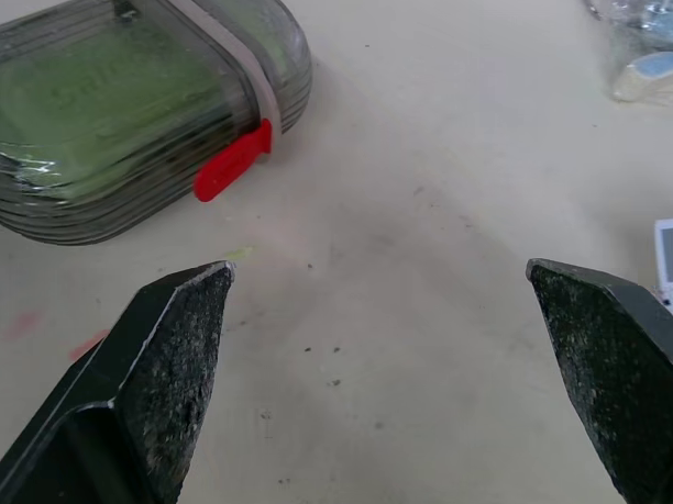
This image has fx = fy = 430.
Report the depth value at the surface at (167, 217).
Roughly 14.8 centimeters.
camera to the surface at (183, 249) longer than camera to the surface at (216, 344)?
Yes.
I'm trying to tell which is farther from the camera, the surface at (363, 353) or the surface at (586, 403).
The surface at (363, 353).
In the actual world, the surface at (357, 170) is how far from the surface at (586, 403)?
Roughly 11.9 centimeters.
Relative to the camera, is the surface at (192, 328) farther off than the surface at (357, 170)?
No.
